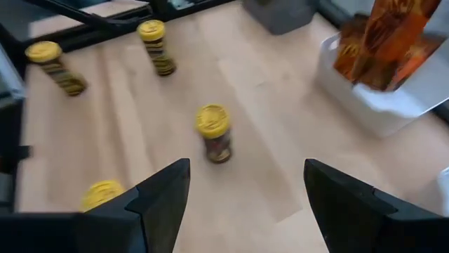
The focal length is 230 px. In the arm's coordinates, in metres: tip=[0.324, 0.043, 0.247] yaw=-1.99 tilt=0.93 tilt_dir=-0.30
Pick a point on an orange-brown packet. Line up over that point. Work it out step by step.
Orange-brown packet: at (400, 17)
Spot straight below the gripper: (259, 234)
Gap right in the image ≈ 0.143 m
Gap up in the image ≈ 0.150 m
Image right, in the arm's axes = (cos(yaw), sin(yaw)) = (cos(-1.99), sin(-1.99)) = (-0.407, -0.913)
Image up, in the arm's axes = (-sin(yaw), cos(yaw)) = (0.913, -0.407)
Move = gap right * image right + gap up * image up = 0.143 * (-0.407, -0.913) + 0.150 * (0.913, -0.407) = (0.079, -0.192) m
Target = tip + move = (0.324, 0.043) + (0.079, -0.192) = (0.403, -0.149) m
Distance to move = sqrt(0.079^2 + (-0.192)^2) = 0.208 m
Already lined up (within 0.02 m)? 0.208 >= 0.02, so no
